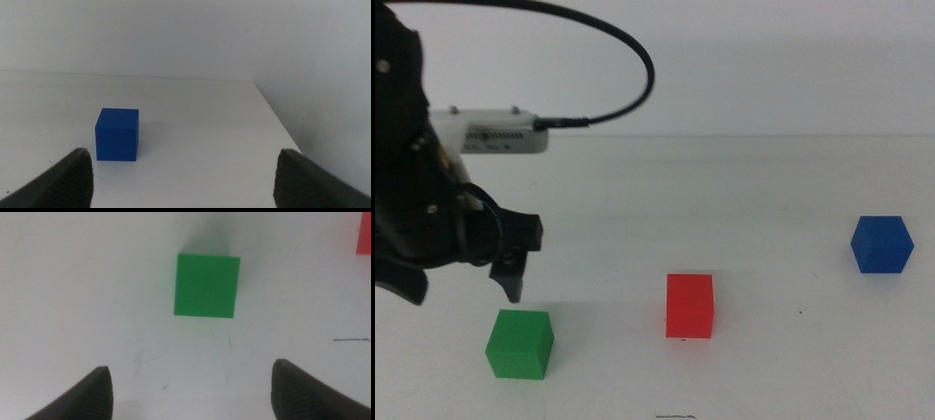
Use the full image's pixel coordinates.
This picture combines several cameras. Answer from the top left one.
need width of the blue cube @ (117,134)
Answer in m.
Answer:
Approximately 0.05 m.
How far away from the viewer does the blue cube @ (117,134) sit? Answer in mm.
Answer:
Approximately 374 mm.
